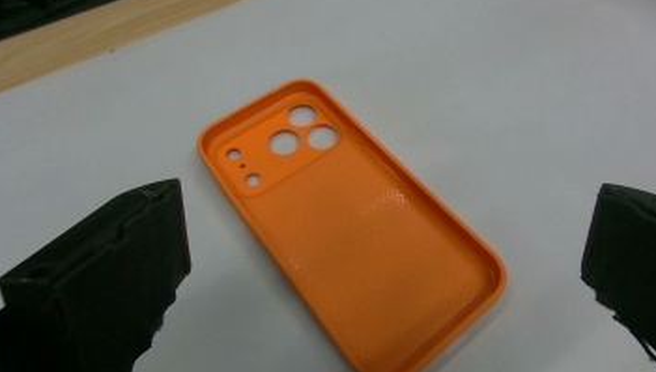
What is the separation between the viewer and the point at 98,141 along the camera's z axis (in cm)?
23.4

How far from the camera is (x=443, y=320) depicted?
0.534ft

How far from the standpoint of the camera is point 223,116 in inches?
8.60

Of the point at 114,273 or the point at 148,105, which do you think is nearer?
the point at 114,273

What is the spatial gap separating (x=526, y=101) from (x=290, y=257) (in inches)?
6.20

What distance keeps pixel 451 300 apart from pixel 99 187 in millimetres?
182

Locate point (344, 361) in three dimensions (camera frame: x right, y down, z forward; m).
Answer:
(0.007, 0.069, 0.159)

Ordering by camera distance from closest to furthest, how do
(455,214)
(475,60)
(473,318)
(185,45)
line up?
1. (473,318)
2. (455,214)
3. (475,60)
4. (185,45)

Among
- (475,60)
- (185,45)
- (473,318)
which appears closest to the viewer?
(473,318)

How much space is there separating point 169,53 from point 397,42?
0.494ft

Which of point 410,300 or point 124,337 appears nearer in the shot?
point 124,337

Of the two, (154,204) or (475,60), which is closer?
(154,204)

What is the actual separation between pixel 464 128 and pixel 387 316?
112mm

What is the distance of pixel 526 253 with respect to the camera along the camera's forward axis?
176mm

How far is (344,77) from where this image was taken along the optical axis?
0.811 ft

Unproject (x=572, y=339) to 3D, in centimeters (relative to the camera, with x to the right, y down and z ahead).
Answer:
(9.7, 6.1, 15.6)

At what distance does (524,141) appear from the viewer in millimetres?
210

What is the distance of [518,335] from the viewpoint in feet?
0.519

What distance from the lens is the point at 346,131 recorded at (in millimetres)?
220

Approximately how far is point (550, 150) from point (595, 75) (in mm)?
69

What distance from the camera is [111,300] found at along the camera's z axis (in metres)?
0.067

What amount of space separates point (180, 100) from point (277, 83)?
59 mm

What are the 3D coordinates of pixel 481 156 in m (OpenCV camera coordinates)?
(0.080, -0.016, 0.207)
